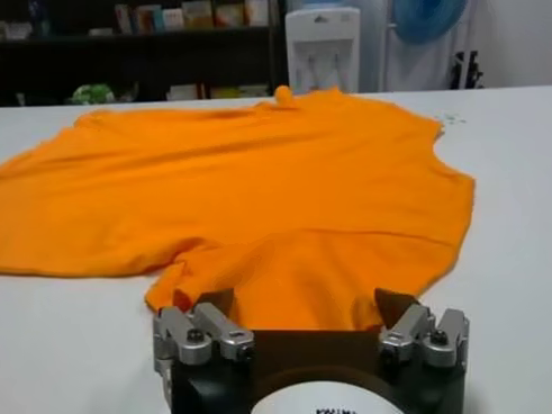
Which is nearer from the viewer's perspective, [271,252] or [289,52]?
[271,252]

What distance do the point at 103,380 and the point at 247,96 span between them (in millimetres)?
1811

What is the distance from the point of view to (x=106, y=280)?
0.264 metres

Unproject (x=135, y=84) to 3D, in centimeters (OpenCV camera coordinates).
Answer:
(-77.5, -67.3, 205.2)

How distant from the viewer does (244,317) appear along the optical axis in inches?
8.64

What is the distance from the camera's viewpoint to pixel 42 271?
0.276 m

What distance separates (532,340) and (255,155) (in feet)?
1.059

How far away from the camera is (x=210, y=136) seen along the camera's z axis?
49.3cm

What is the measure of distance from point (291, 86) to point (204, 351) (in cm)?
156.6

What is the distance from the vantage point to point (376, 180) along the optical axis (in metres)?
0.356

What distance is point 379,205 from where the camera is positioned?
0.316m

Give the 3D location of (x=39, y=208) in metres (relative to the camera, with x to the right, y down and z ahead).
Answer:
(-0.229, 0.002, 0.362)

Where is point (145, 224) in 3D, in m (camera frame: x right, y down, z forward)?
(-0.112, 0.015, 0.320)

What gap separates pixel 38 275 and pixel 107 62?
2.085 meters

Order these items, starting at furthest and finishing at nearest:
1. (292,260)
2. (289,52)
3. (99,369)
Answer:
(289,52) > (292,260) > (99,369)

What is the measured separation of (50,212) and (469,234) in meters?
0.371

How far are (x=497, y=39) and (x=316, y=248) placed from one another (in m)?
1.921

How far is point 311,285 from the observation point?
9.17 inches

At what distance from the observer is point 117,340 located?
0.708ft

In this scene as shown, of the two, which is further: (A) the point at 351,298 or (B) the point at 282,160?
(B) the point at 282,160

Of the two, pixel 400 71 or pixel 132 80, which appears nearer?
pixel 400 71

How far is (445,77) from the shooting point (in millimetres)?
1801

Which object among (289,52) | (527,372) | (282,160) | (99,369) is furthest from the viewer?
(289,52)
